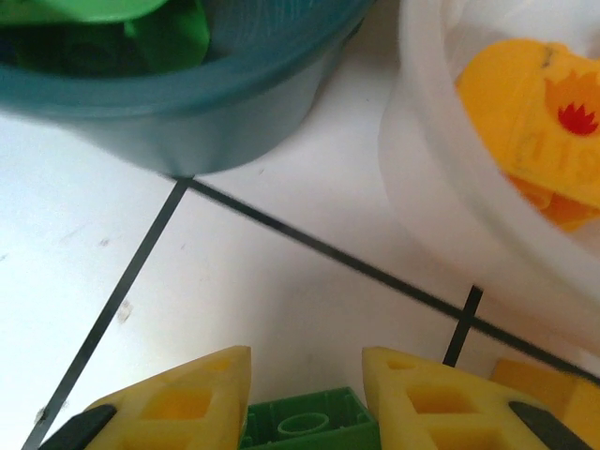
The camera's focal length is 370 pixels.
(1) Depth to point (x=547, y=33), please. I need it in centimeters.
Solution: It's 13.5 cm away.
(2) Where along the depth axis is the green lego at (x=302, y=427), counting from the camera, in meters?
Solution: That's 0.081 m.
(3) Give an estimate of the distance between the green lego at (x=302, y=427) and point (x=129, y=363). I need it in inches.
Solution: Somewhere around 2.3 in.
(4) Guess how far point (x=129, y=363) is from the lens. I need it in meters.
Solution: Somewhere near 0.108 m.
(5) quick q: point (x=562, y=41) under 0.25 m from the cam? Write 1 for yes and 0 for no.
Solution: 1
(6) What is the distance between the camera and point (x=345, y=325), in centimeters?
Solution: Depth: 11.3 cm.
